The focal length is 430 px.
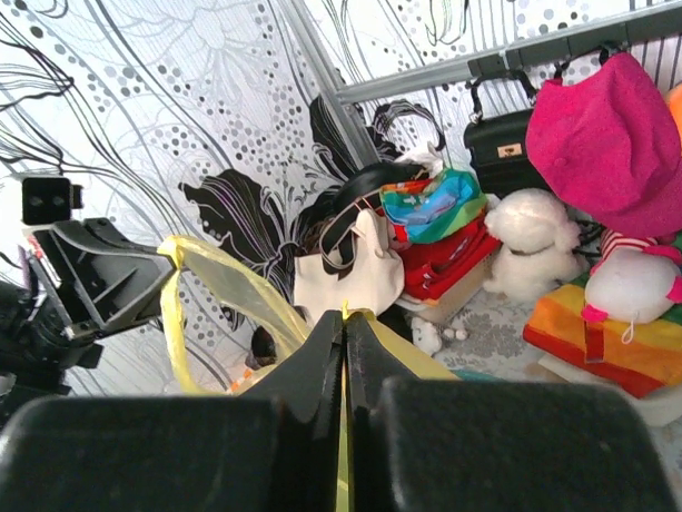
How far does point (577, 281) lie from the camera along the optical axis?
0.747 m

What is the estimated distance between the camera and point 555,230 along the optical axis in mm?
697

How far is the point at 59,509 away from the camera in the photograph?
0.029 meters

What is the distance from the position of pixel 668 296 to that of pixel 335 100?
74.3 centimetres

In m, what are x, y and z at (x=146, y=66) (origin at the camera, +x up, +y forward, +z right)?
(0.329, 0.751, -0.338)

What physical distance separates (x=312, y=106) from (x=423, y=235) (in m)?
0.397

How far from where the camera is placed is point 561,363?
654mm

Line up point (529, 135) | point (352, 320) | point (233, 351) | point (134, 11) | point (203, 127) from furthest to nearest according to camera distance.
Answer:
1. point (233, 351)
2. point (203, 127)
3. point (134, 11)
4. point (529, 135)
5. point (352, 320)

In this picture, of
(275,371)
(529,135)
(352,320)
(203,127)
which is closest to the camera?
(275,371)

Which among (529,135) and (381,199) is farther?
(381,199)

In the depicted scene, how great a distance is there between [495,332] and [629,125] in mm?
420

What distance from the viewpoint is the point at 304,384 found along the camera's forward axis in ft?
0.273

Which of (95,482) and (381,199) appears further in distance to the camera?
(381,199)

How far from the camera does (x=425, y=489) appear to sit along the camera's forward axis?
1.17 inches

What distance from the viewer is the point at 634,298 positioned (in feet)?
1.974

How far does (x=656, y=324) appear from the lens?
1.992ft

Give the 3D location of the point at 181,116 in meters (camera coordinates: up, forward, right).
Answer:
(0.259, 0.803, -0.295)

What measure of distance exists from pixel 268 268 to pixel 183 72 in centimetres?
42.6

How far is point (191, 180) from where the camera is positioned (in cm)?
83.4

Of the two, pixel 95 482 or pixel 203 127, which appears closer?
pixel 95 482

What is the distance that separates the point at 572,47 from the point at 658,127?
0.162 meters

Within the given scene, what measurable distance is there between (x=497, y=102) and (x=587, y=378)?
17.45 inches

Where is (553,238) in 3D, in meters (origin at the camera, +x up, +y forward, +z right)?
(0.028, 0.709, 0.350)
